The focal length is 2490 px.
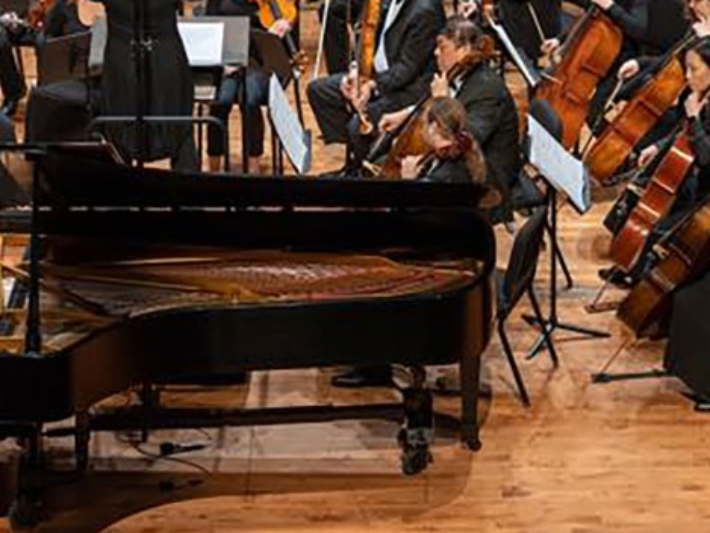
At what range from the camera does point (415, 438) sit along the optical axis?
8.71 meters

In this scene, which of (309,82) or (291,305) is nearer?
(291,305)

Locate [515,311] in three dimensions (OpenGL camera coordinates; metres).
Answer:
(0.65, -0.18, -10.18)

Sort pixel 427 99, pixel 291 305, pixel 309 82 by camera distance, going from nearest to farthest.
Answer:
1. pixel 291 305
2. pixel 427 99
3. pixel 309 82

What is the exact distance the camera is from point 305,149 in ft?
31.9

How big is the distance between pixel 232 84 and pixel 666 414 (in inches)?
114

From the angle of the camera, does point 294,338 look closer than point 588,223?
Yes

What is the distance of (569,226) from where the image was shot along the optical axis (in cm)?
1112

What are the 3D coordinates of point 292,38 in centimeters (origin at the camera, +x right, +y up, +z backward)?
(-32, 116, -1270)

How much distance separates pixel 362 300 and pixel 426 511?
0.86 metres

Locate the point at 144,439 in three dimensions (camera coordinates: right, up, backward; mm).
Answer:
(-762, -629, -8989)

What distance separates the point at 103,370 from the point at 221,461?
116 cm

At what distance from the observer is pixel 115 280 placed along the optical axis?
8.34 metres

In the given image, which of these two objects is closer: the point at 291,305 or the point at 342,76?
the point at 291,305

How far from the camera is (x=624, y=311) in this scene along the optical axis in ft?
31.3

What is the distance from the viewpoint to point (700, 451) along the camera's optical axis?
890 centimetres

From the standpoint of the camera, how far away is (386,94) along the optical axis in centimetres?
1068

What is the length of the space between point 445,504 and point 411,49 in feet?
8.92

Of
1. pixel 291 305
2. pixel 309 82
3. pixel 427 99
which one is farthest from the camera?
pixel 309 82

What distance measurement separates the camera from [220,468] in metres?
8.79

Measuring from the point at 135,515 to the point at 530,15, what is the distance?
448cm

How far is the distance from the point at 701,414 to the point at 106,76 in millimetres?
3007

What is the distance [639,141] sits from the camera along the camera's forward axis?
1078 centimetres
